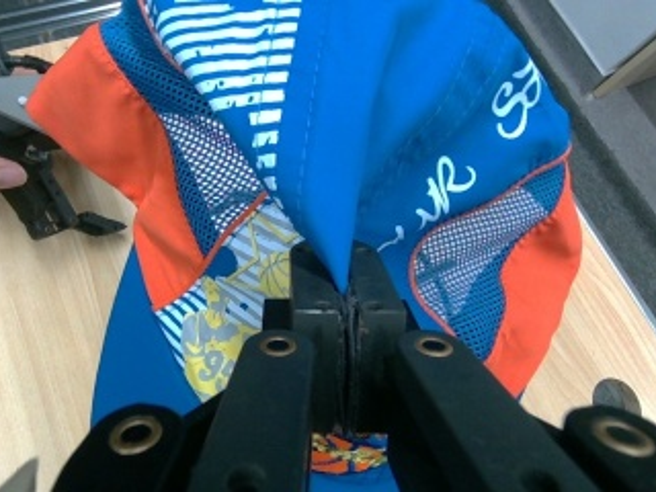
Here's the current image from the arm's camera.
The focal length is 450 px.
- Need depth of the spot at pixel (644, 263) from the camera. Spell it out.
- One hundred twenty-five centimetres
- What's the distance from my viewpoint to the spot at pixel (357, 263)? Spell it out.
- Ten centimetres
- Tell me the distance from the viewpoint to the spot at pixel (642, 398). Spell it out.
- Forty-five centimetres
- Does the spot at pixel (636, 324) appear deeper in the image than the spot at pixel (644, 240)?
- No
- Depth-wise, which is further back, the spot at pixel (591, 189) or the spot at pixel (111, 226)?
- The spot at pixel (591, 189)
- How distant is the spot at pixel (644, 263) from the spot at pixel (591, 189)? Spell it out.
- Twenty-four centimetres
